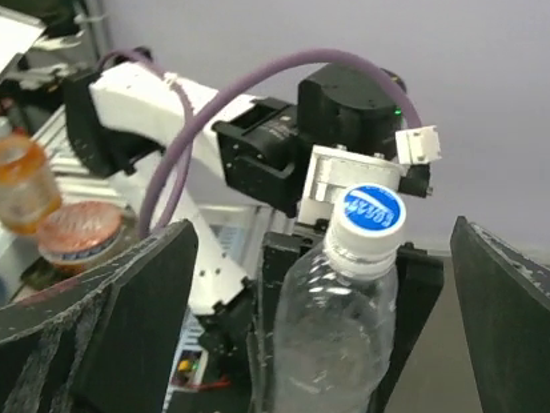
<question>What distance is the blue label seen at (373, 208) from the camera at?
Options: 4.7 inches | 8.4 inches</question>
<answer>8.4 inches</answer>
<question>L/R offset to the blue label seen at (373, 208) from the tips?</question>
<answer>0.7 inches right</answer>
